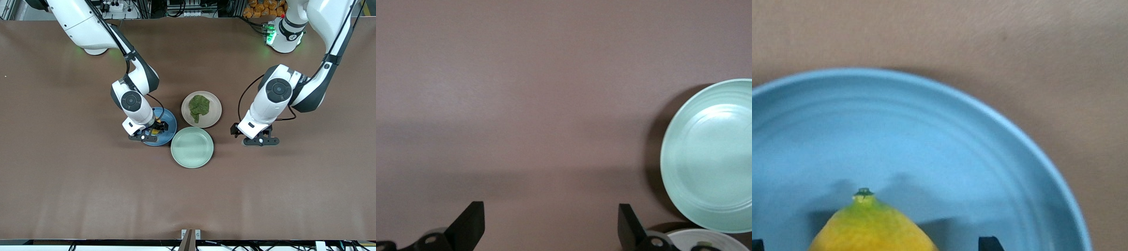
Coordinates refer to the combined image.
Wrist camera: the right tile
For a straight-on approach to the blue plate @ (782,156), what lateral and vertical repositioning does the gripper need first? Left: 4.0 cm / up: 3.9 cm.
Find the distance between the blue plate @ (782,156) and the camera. 16.2 cm.
